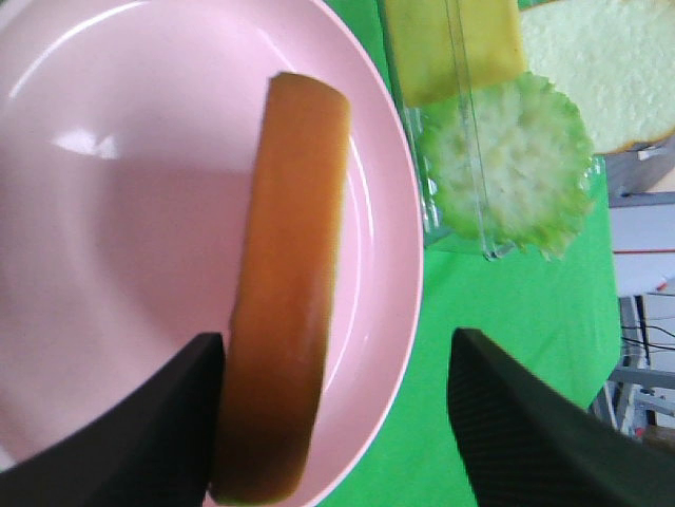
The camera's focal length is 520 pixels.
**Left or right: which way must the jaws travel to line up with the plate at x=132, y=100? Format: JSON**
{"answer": "left"}

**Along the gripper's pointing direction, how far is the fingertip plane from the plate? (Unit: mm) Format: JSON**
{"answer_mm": 84}

